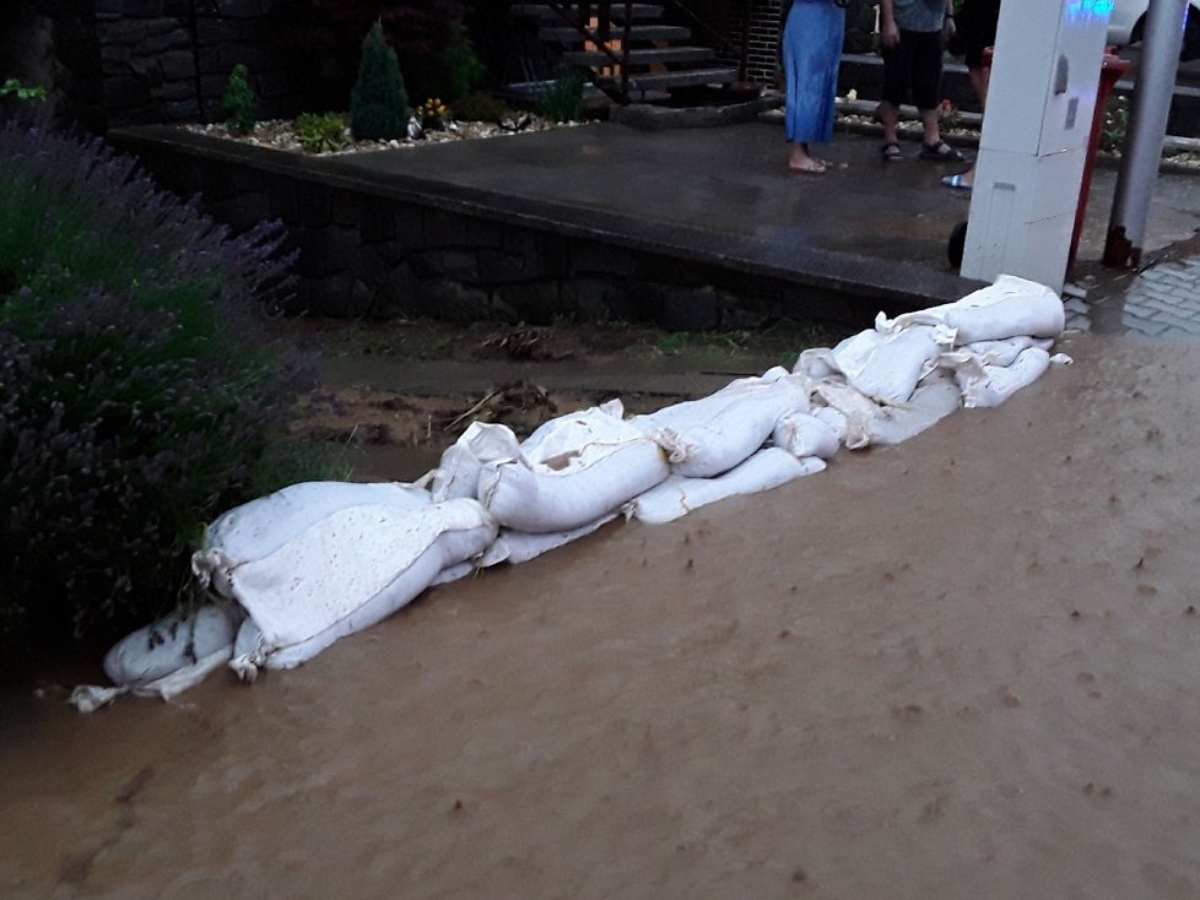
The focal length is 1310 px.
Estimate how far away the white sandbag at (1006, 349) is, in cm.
485.5
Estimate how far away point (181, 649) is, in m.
2.783
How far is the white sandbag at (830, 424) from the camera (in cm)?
428.9
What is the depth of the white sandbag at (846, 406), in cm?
435.9
